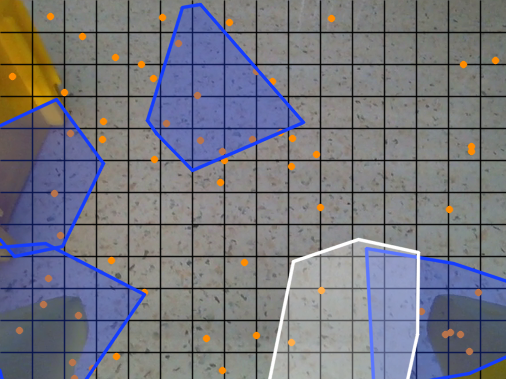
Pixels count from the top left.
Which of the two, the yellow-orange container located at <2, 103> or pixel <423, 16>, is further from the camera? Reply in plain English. Between the yellow-orange container located at <2, 103> and pixel <423, 16>, the greater distance from the camera belongs to pixel <423, 16>.
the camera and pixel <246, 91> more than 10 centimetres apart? Yes.
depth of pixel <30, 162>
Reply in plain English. Pixel <30, 162> sits 18.9 centimetres from the camera.
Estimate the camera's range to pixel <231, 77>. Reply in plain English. Pixel <231, 77> lies at roughly 25.1 centimetres from the camera.
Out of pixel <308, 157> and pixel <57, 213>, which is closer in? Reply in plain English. Between pixel <308, 157> and pixel <57, 213>, the one that comes first in depth is pixel <57, 213>.
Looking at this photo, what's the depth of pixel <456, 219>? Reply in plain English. The estimated depth of pixel <456, 219> from the camera is 18.8 centimetres.
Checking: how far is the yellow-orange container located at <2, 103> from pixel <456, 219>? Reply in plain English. A string stretched from the yellow-orange container located at <2, 103> to pixel <456, 219> would measure 23.8 centimetres.
